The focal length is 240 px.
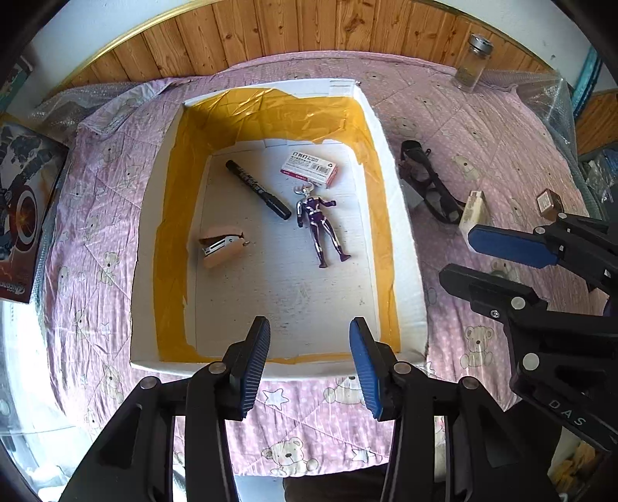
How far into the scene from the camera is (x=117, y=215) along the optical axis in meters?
0.315

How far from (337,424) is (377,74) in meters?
0.653

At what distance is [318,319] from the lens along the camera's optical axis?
26.8 cm

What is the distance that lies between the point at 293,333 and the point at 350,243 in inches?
5.10

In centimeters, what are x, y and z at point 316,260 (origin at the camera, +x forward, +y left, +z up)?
(28.8, -0.9, -0.1)

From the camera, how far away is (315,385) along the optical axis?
0.246 metres

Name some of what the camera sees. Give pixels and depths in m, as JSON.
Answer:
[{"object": "black marker", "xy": [258, 189], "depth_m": 0.304}, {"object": "white cardboard box", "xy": [402, 239], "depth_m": 0.179}, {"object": "pink stapler", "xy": [222, 247], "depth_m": 0.271}]

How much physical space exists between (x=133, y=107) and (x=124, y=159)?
0.654 ft

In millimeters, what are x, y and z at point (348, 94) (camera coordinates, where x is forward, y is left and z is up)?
(244, -49, 208)

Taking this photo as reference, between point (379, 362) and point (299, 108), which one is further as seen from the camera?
point (299, 108)

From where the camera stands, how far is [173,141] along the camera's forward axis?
22.3 cm

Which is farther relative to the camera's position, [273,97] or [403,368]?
[273,97]

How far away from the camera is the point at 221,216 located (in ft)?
1.001

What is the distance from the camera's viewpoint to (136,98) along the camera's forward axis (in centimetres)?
37.9

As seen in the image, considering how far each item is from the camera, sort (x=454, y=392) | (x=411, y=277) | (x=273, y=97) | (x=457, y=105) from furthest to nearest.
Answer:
(x=457, y=105), (x=273, y=97), (x=411, y=277), (x=454, y=392)

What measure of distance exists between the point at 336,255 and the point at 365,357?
0.209 metres

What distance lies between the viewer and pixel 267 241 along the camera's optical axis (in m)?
0.295

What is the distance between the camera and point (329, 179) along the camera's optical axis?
12.02 inches
